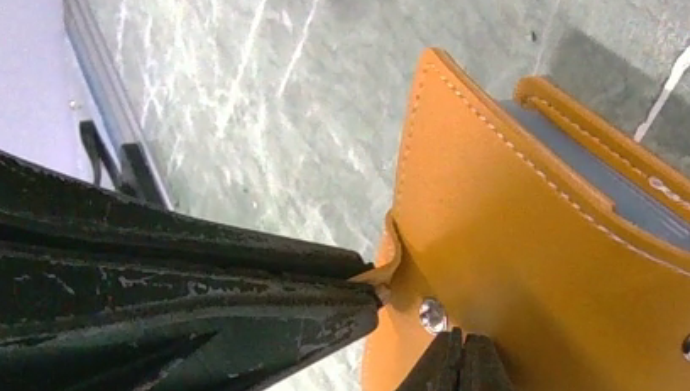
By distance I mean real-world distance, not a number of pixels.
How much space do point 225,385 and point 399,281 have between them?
43 millimetres

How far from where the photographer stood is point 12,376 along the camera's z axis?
0.124 meters

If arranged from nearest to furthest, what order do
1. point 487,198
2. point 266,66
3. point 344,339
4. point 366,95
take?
point 487,198, point 344,339, point 366,95, point 266,66

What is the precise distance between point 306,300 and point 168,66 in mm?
318

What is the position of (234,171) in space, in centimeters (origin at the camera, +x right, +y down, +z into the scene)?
(-4.9, -1.0, 36.0)

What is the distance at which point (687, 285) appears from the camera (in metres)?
0.102

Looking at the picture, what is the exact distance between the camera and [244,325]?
137 mm

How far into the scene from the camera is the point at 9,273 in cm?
11.0

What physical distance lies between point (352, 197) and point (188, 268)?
122 mm

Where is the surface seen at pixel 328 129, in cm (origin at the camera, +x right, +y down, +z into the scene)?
(-0.4, -2.2, 25.5)

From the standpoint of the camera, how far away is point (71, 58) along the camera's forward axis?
71.4cm

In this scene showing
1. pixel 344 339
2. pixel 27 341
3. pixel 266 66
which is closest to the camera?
pixel 27 341

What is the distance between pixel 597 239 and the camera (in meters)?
0.111

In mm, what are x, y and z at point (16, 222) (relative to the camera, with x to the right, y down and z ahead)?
(-46, 4, 116)

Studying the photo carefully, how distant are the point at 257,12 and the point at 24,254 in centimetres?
19.5

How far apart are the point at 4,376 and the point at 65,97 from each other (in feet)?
2.214

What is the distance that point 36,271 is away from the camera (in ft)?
0.372

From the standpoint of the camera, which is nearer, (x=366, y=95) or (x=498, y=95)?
(x=498, y=95)

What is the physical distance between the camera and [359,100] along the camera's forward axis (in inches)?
9.05

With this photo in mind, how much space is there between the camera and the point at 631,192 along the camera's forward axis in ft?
0.398

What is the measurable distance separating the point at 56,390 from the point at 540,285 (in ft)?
0.271

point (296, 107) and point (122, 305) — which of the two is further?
point (296, 107)

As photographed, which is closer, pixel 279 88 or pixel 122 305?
pixel 122 305
